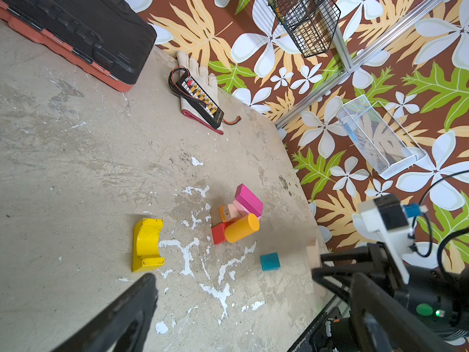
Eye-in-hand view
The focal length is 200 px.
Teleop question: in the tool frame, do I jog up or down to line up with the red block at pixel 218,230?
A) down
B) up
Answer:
A)
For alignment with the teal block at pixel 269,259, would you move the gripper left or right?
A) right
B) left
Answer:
A)
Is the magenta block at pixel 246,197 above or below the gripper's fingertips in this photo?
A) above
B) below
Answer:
A)
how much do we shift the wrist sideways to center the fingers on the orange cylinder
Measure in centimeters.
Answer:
0.9 centimetres to the left
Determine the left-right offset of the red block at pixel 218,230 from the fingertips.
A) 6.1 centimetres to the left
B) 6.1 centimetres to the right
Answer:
A)
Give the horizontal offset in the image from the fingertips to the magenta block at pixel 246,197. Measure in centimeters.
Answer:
1.0 centimetres to the left
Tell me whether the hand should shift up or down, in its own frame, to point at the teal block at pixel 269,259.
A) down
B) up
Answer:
A)
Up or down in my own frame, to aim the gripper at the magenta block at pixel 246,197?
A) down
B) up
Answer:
A)
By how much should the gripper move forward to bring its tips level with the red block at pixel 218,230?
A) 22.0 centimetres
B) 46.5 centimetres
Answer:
A)
